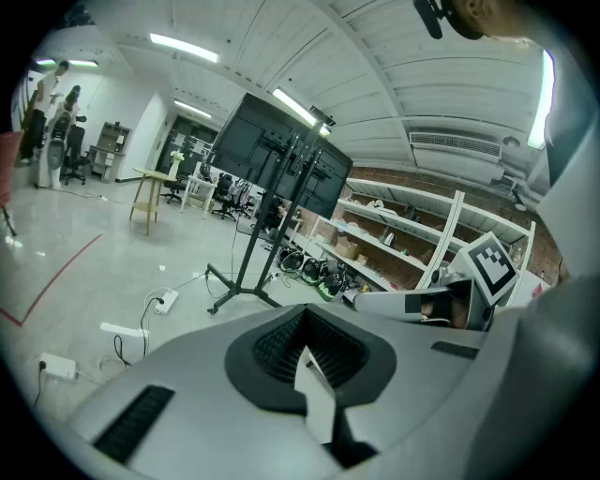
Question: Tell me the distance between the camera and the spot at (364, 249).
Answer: approx. 260 centimeters

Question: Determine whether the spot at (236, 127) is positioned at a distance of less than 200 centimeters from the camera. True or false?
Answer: true

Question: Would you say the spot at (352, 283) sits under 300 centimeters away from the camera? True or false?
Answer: true

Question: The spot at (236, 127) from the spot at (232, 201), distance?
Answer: approx. 280 centimeters

